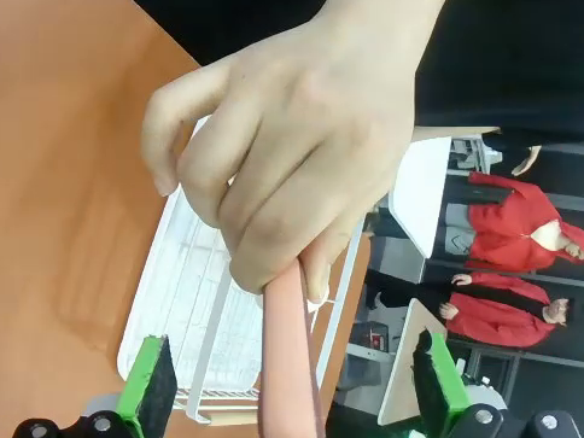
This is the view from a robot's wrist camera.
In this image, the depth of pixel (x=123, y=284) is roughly 49 cm.
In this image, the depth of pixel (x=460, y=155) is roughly 435 cm.
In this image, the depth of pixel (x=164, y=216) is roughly 53 cm.
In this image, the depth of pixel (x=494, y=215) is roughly 271 cm.
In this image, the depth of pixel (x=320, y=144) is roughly 19 cm.
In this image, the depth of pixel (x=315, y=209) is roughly 19 cm.
